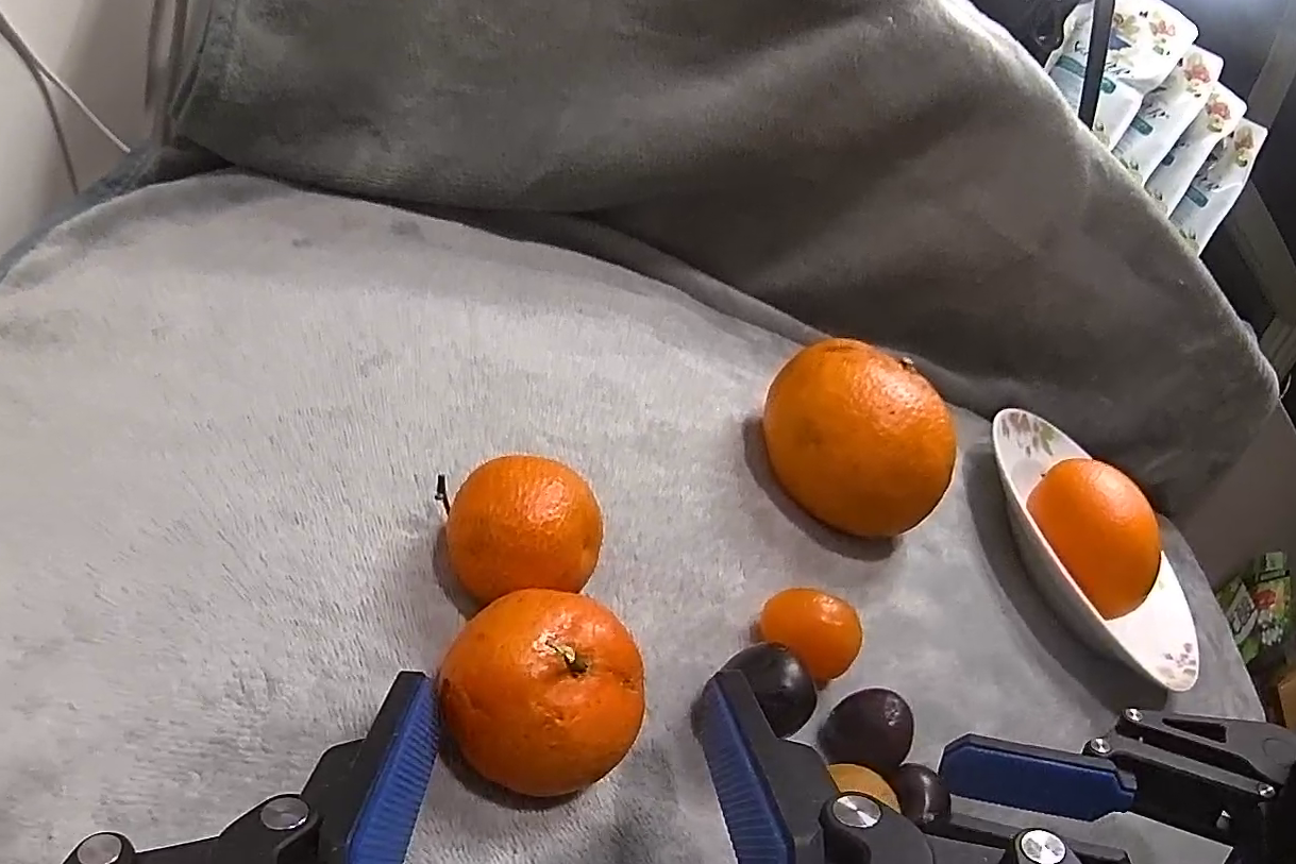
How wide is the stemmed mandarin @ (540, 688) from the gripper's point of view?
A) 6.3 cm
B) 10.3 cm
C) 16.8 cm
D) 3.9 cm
D
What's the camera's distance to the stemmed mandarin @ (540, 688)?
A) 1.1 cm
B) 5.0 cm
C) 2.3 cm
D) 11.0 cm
D
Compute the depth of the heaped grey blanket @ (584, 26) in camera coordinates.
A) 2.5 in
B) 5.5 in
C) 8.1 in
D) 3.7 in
C
